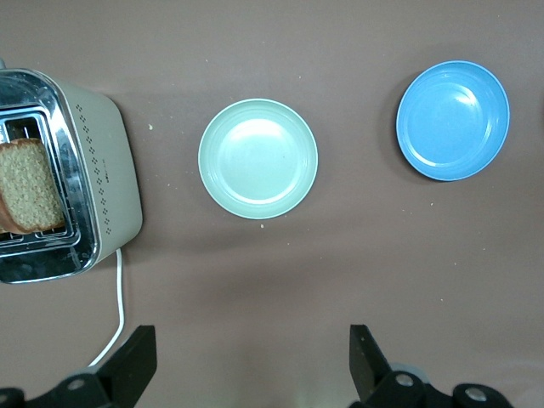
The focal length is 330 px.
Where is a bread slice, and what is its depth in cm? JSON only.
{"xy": [31, 208], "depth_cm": 37.0}
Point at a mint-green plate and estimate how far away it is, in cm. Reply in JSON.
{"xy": [257, 152], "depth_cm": 56.6}
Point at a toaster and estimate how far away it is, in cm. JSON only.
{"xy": [78, 125], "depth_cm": 39.5}
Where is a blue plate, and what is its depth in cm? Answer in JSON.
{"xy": [454, 110], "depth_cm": 57.0}
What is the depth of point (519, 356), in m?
0.668
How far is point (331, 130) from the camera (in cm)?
57.2
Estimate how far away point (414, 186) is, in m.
0.595
